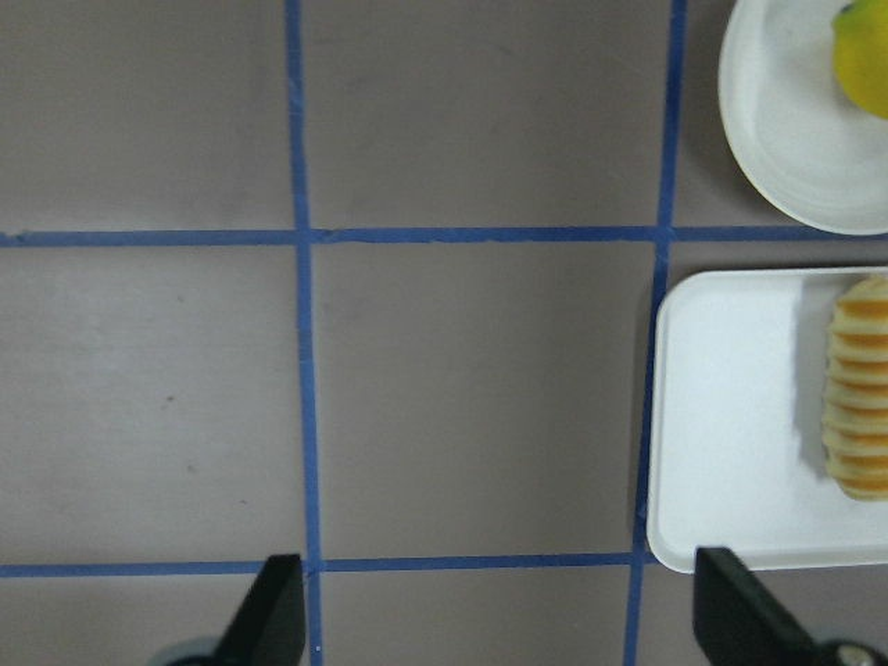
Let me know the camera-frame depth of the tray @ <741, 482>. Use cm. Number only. 46.7
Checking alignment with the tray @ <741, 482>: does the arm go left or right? right
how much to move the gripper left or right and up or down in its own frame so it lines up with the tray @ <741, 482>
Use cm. right 20.1, down 8.4
